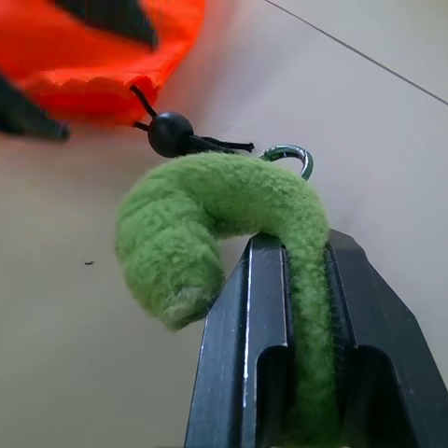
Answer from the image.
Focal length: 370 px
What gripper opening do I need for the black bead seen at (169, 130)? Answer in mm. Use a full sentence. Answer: The physical width of the black bead seen at (169, 130) comes out to 15 mm.
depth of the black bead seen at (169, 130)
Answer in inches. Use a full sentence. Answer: Relative to the camera, the black bead seen at (169, 130) sits at a depth of 5.6 in.
